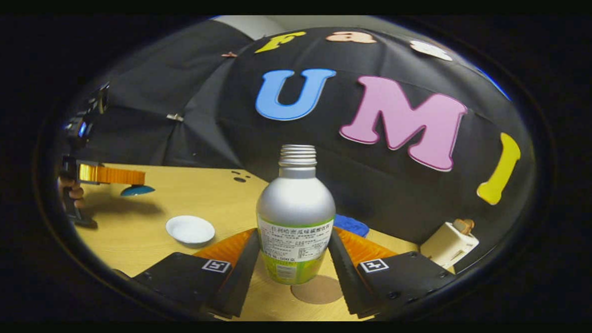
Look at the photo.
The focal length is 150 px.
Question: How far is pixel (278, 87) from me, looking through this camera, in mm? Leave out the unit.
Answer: 431

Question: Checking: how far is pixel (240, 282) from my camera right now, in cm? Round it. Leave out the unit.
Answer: 5

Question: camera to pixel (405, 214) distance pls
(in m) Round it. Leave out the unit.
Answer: 0.41

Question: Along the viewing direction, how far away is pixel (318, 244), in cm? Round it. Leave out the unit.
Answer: 10

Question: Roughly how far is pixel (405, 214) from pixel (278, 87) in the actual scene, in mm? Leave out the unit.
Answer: 665

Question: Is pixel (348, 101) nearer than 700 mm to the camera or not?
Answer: Yes.

